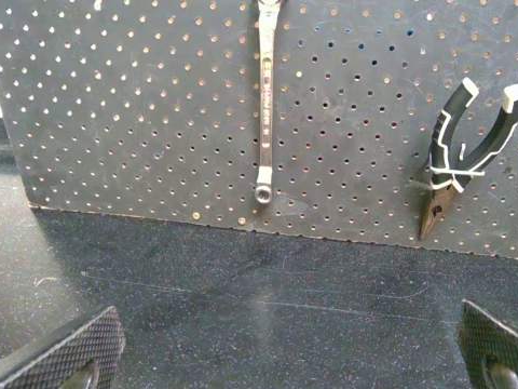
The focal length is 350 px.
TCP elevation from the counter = 154 mm
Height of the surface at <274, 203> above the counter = 37 mm
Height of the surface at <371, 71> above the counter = 178 mm
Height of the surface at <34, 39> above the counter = 188 mm
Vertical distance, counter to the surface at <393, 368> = 0 mm
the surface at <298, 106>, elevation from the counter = 143 mm
